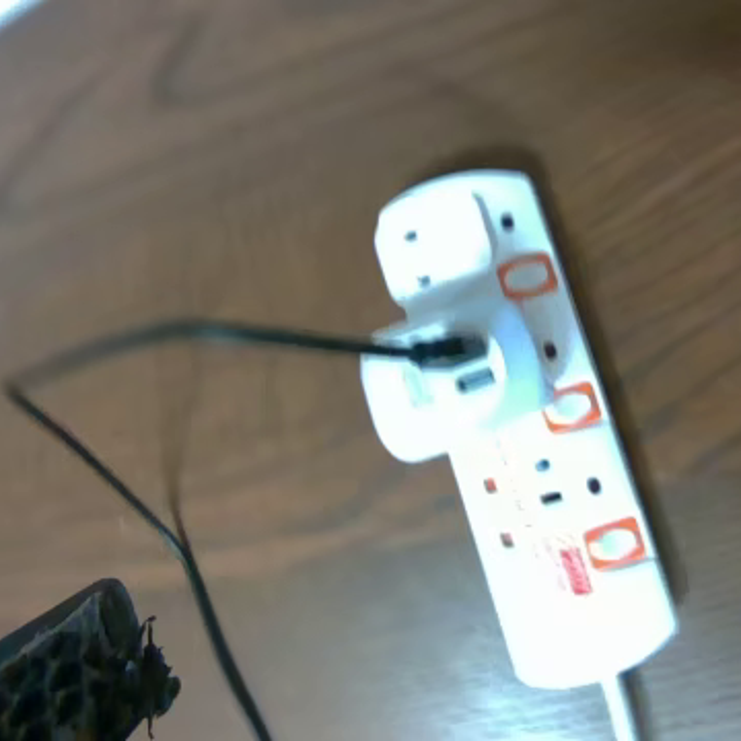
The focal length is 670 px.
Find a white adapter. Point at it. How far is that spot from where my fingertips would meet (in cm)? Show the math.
Where the fingertips would meet: at (447, 612), depth ~ 9.5 cm
White adapter: at (507, 410), depth ~ 24.0 cm
Ahead = object depth - fingertip depth = 24.0 - 9.5 = 14.5 cm
Right of the fingertips ~ 2.1 cm
Down from the fingertips ~ -1.9 cm
Distance = sqrt(ahead**2 + right**2 + down**2) = sqrt(14.5**2 + 2.1**2 + (-1.9)**2) = 14.8 cm
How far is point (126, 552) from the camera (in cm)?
35.8
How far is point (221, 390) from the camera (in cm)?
34.0
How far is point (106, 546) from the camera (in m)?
0.363
